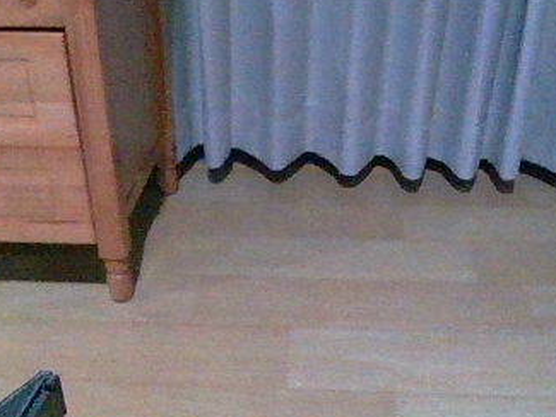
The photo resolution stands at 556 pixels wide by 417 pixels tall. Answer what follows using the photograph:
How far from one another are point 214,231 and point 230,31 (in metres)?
0.35

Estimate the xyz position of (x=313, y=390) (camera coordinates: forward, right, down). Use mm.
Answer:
(873, 47, 237)

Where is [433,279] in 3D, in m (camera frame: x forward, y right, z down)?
(1.087, 0.249, 0.114)

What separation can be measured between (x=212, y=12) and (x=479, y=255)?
2.021 ft

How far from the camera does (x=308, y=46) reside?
4.057ft

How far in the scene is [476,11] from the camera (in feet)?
3.84

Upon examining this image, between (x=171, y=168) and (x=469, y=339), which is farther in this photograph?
(x=171, y=168)

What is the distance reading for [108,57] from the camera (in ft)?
2.85

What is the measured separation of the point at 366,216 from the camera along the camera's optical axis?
1251 mm

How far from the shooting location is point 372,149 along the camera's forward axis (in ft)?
4.30

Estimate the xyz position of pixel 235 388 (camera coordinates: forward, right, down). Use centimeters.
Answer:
(87.5, -5.6, 23.5)

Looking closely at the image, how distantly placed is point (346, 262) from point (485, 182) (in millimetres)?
417

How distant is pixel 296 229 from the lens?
1.22 metres

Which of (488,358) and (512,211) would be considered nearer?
(488,358)

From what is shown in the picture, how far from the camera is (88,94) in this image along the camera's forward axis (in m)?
0.85

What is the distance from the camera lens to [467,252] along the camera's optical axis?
3.789 feet

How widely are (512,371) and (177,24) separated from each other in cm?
79.5

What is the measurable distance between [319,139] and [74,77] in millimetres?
588

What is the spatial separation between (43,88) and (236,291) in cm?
41.6

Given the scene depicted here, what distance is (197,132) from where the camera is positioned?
4.338 feet
